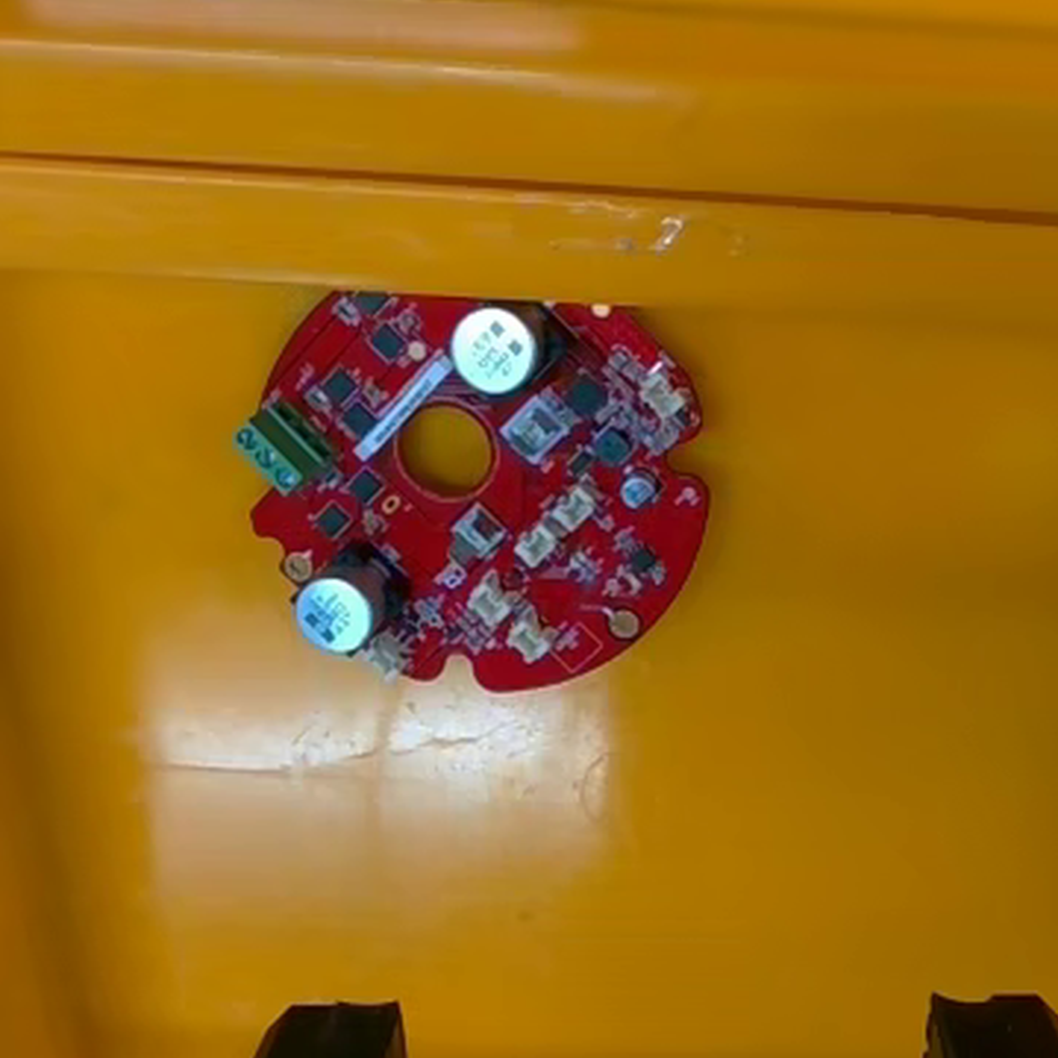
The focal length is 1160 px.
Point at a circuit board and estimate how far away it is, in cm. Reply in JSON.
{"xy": [583, 524], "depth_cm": 23.0}
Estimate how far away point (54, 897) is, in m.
0.292
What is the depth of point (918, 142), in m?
0.149
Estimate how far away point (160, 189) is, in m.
0.152
